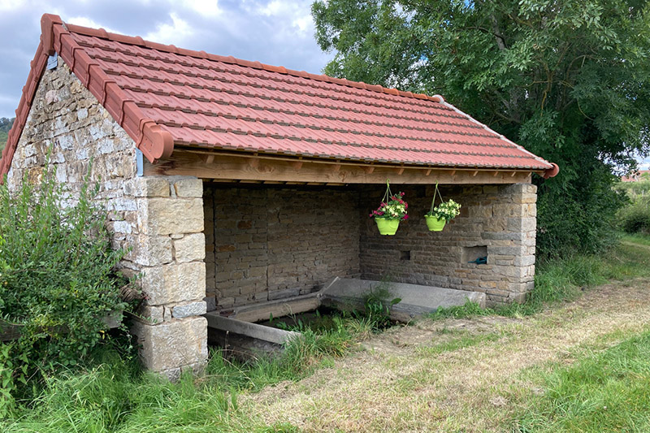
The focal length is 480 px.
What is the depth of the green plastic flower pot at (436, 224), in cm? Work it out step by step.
Edge pixels: (425, 222), (446, 222)
True size ≈ 27.1 cm
Apparent size = 446 - 425 = 21 px
Depth = focal length * true size / apparent size = 480 * 27.1 / 21 = 619.4 cm
